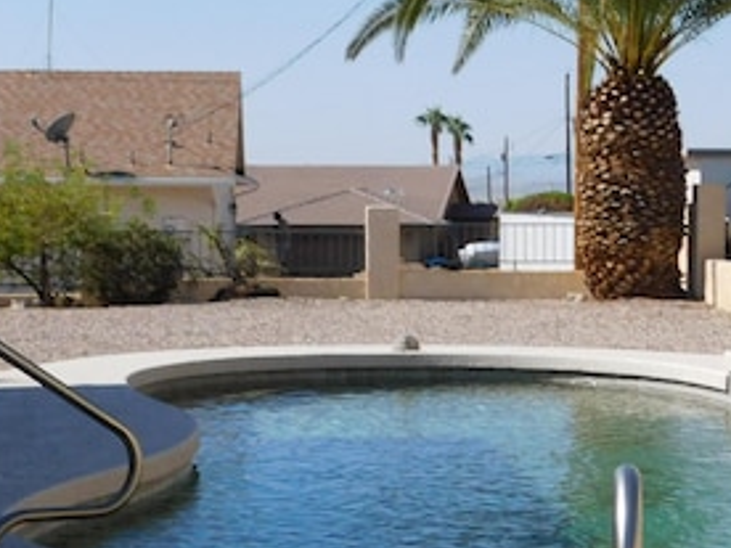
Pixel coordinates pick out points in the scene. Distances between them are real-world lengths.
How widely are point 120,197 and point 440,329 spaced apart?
7.54m

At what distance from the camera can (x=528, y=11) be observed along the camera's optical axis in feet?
91.1

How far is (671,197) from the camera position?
89.5ft

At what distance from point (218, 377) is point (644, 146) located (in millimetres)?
11162

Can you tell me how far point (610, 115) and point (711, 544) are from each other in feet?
58.0

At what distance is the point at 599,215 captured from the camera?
27.3m

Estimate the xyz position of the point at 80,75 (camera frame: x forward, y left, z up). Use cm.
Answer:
(4182, 664, 463)

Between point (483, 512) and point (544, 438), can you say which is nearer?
point (483, 512)

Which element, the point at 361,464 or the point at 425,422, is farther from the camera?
the point at 425,422

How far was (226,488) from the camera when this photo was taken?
12.2 metres

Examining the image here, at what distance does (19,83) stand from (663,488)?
31668 mm

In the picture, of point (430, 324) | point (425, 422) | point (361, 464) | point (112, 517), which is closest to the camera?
point (112, 517)

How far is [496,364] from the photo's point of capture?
19.1 m

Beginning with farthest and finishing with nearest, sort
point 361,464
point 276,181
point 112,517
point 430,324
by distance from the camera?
point 276,181 > point 430,324 > point 361,464 > point 112,517

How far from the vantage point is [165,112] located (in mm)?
40320

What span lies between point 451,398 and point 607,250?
10.4 metres

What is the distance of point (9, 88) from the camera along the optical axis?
135 ft

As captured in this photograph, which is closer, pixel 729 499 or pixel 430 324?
pixel 729 499

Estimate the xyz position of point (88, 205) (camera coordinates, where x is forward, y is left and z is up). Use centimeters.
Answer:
(2692, 417, 103)

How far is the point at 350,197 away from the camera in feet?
197

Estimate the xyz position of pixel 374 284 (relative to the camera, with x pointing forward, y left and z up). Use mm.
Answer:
(28117, -151, -171)

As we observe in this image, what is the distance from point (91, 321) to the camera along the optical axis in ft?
76.8

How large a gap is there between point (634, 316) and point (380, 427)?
1006cm
